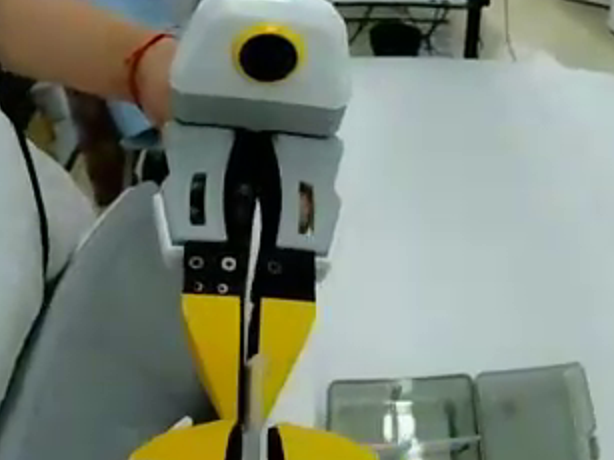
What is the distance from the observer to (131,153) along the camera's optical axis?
109.5cm

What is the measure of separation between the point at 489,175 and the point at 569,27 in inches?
136.10

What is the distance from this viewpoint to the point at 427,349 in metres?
0.370

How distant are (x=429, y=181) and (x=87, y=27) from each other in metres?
0.419

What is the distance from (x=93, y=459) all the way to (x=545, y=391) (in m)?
0.362

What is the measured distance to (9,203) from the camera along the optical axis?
0.664ft

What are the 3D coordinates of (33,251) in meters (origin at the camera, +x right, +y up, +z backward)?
(-0.168, -0.013, -0.222)

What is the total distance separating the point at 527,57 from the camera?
2345mm

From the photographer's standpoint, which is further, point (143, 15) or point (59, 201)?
point (143, 15)

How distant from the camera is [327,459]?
0.088 metres

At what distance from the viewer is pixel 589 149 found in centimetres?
55.5

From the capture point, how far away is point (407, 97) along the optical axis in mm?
653

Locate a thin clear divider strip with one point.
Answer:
(257, 391)

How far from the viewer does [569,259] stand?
42.4 centimetres

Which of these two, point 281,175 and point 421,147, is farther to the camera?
point 421,147

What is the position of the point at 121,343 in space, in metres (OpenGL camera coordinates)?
(-0.141, -0.087, -0.293)

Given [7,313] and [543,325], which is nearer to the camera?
[7,313]

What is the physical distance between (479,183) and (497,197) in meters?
0.031
